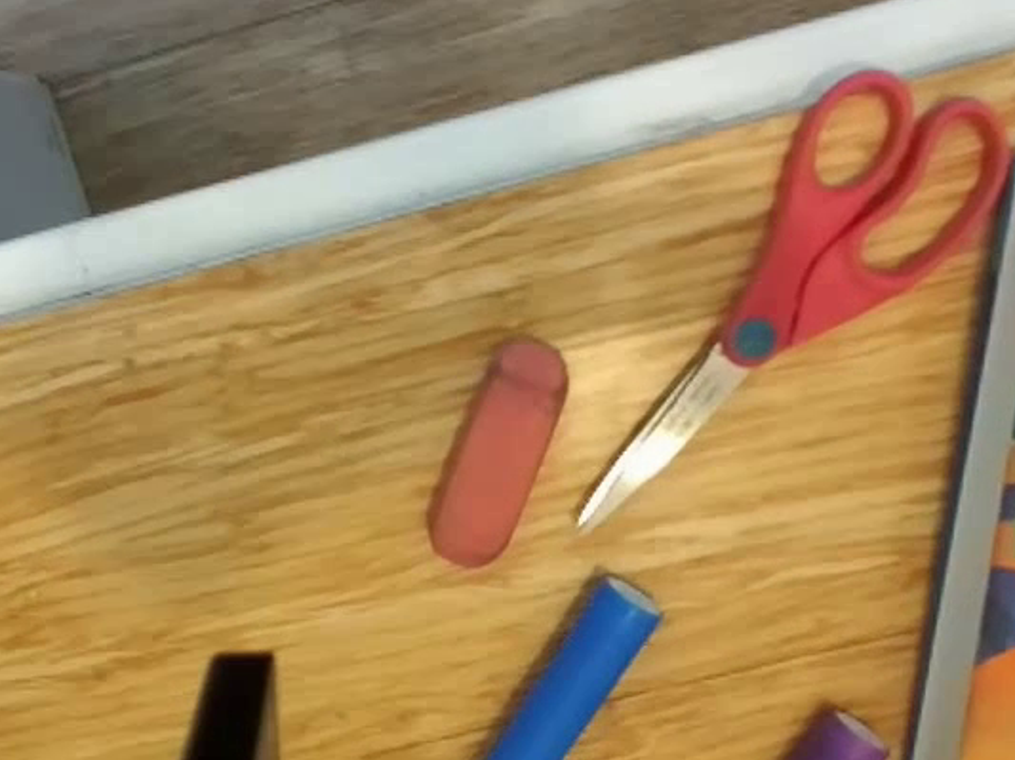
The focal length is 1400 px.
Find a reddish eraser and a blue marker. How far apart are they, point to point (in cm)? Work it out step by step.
Reddish eraser: at (520, 397), depth ≈ 35.1 cm
Blue marker: at (621, 616), depth ≈ 35.7 cm
Difference in the image plane ≈ 6.1 cm
Depth difference = 35.7 − 35.1 = 0.6 cm
Straight-line distance = √(difference in the image plane² + depth difference²) = √(6.1² + 0.6²) = 6.1 cm
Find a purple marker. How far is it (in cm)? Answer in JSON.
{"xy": [833, 759], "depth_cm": 36.1}
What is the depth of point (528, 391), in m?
0.351
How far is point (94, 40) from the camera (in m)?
1.058
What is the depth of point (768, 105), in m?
0.348
